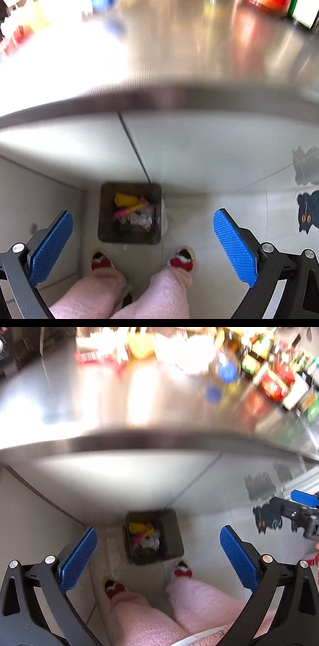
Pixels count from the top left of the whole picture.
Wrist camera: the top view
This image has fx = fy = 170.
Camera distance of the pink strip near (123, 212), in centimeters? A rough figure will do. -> About 62 cm from the camera.
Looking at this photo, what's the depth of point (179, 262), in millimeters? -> It's about 708 mm away.
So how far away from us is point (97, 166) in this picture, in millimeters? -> It's roughly 388 mm from the lens.
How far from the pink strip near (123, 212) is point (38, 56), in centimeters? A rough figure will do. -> Around 59 cm, point to point.
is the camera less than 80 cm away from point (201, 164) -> yep
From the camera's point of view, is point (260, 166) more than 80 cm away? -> nope
